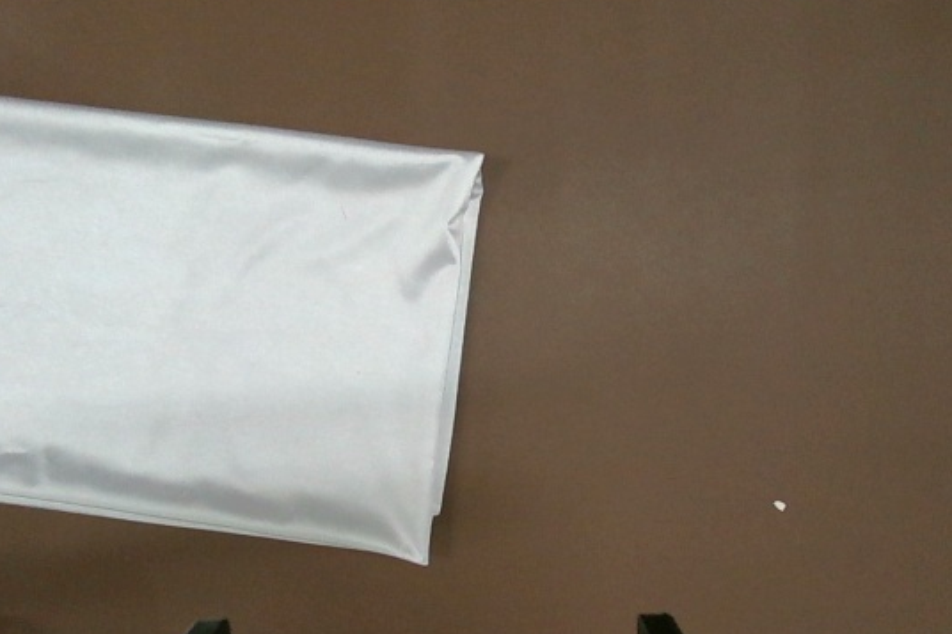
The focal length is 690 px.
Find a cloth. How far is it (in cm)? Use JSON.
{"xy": [183, 322], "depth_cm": 59.5}
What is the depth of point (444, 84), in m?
0.574
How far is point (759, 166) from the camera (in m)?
0.571
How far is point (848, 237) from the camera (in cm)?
57.3
